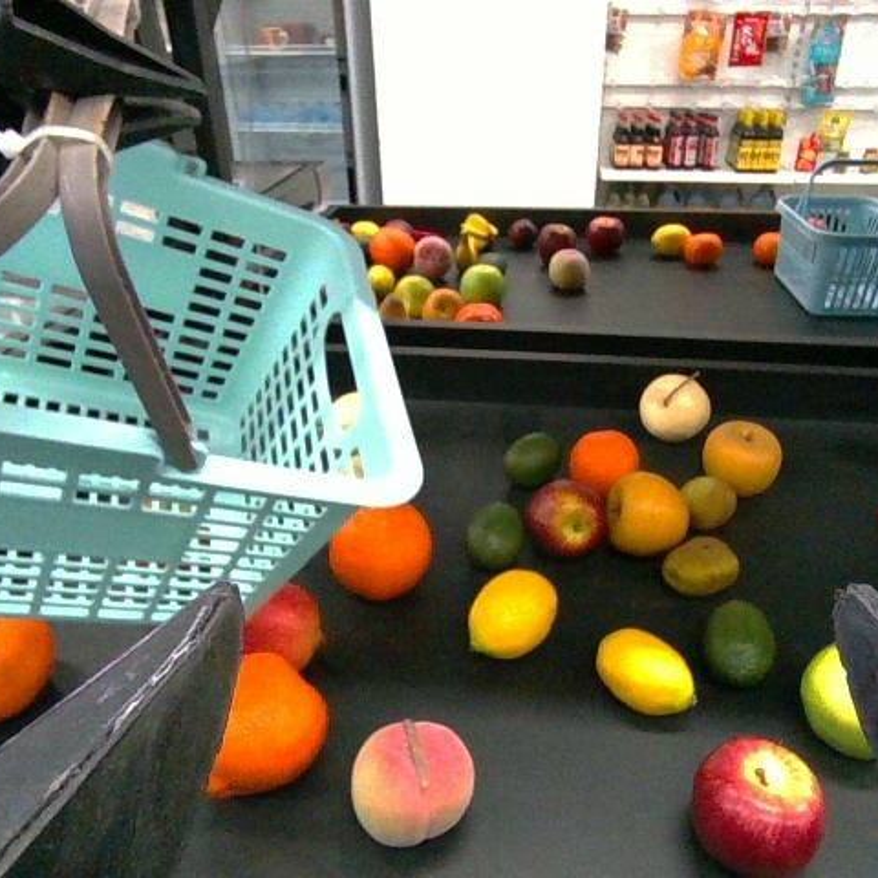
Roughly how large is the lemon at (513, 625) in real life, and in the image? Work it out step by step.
Actual span: about 7.6 cm
Endpoints: (513, 569), (513, 657)
Apparent span = 657 - 569 = 88 px
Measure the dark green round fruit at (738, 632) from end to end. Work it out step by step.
Actual span: about 7.0 cm
Endpoints: (738, 600), (738, 685)
Apparent span = 685 - 600 = 85 px
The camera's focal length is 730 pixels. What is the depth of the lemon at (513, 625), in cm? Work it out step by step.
Distance = focal length * actual span / apparent span = 730 * 7.6 / 88 = 63.0 cm
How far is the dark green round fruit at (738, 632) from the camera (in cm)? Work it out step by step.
Distance = focal length * actual span / apparent span = 730 * 7.0 / 85 = 60.1 cm
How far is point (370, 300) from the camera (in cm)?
48.5
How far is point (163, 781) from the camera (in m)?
0.080
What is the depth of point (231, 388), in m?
0.610
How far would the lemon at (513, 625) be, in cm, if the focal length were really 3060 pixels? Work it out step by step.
Distance = focal length * actual span / apparent span = 3060 * 7.6 / 88 = 264.3 cm
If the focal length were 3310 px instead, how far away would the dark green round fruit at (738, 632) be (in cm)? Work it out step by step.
Distance = focal length * actual span / apparent span = 3310 * 7.0 / 85 = 272.6 cm
